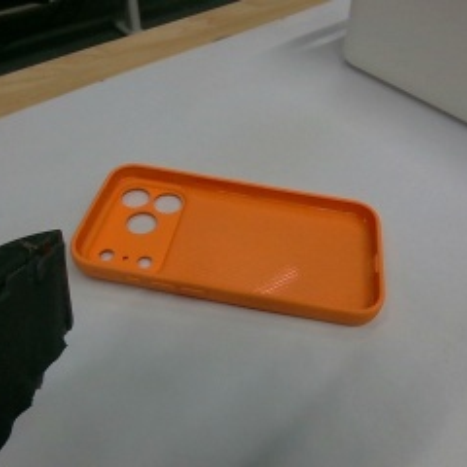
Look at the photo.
the orange case max extent: 15.5 centimetres
